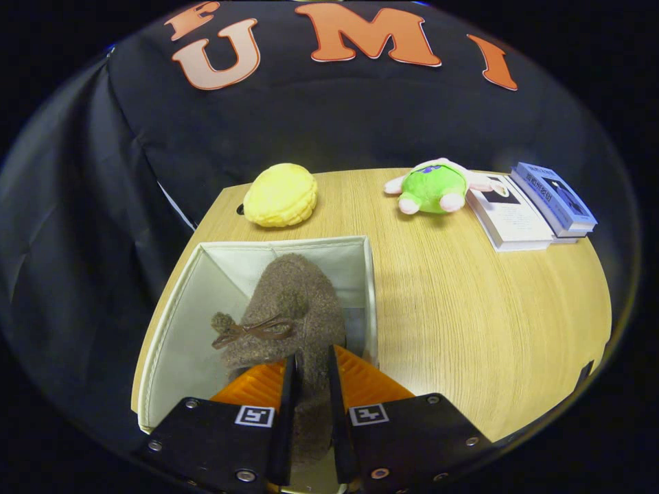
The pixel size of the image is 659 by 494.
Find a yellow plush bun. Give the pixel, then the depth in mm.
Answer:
(281,195), 412 mm

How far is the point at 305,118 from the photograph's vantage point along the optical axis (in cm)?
55.8

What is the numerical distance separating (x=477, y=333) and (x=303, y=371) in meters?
0.291

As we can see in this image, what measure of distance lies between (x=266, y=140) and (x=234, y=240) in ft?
1.293

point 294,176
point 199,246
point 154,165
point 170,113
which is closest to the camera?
point 199,246

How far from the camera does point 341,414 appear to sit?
0.063 metres

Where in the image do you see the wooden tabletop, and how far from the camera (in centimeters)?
[469, 322], 27.8 centimeters

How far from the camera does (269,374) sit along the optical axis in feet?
0.322

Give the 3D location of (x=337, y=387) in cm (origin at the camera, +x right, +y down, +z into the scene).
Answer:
(0.5, 7.4, 8.5)

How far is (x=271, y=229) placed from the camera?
1.626 ft

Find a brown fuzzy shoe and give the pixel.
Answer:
[294,309]

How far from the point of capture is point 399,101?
0.483m

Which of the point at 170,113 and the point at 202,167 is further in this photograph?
the point at 202,167

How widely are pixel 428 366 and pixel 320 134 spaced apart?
69.4 centimetres

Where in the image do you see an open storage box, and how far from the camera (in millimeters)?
[178,322], 172 millimeters

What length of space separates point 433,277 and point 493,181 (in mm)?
257

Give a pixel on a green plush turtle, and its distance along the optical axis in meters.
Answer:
(434,186), 0.367 meters

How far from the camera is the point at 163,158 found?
621mm

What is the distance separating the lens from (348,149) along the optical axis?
2.080 ft

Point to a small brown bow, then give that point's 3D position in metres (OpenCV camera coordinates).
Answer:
(253, 331), at (-0.050, 0.064, 0.134)

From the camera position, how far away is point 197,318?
0.200 m

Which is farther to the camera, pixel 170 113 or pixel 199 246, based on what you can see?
pixel 170 113

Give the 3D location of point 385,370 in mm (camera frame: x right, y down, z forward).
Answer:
(80, 191, 257)
